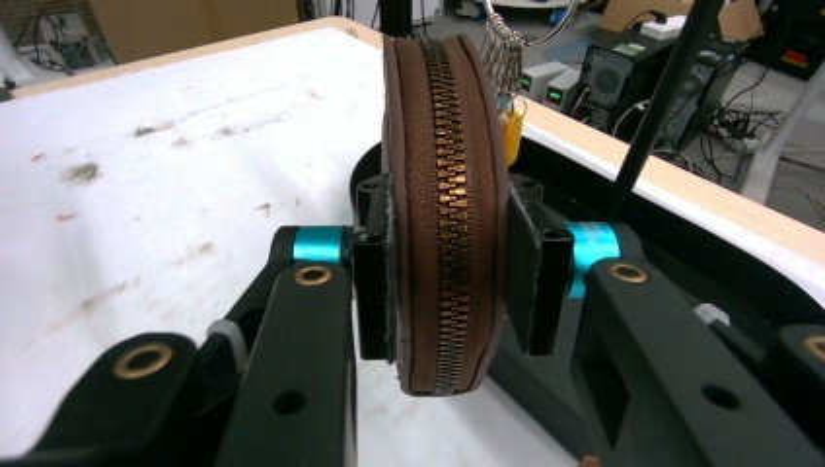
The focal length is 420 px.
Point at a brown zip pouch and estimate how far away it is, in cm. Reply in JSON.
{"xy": [444, 162], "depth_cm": 9.1}
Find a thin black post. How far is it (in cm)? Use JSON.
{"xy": [699, 24], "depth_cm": 19.2}
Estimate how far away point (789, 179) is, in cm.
140.3
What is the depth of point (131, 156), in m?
0.35
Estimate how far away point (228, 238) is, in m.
0.28
